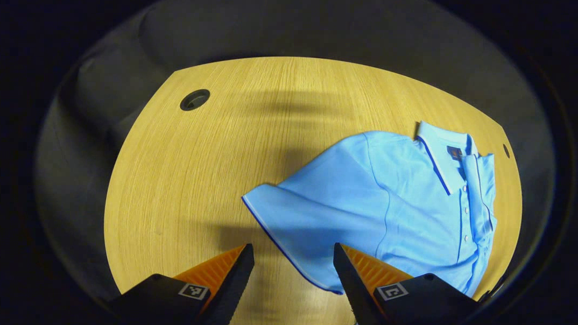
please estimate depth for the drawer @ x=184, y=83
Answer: No drawer visible
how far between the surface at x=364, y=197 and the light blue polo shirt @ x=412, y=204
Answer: Approx. 6.7 cm
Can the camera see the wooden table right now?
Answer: Yep
